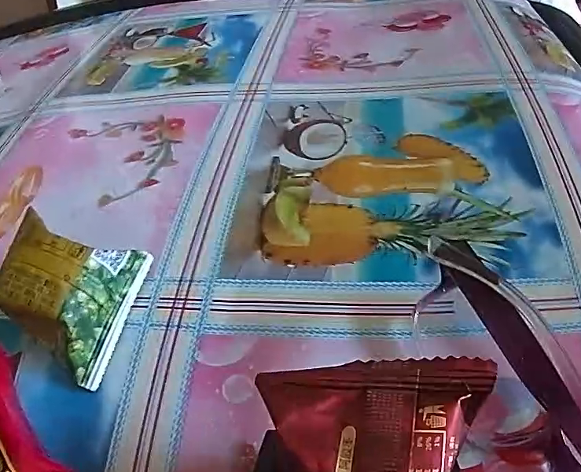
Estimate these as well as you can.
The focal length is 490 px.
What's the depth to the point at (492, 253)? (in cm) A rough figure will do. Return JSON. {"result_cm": 16}
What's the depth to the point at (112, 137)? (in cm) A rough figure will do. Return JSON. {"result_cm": 25}
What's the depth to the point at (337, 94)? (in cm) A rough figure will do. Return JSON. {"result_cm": 26}
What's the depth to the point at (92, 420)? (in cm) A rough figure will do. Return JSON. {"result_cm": 14}
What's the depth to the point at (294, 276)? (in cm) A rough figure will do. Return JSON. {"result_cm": 17}
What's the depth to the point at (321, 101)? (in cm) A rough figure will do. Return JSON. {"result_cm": 25}
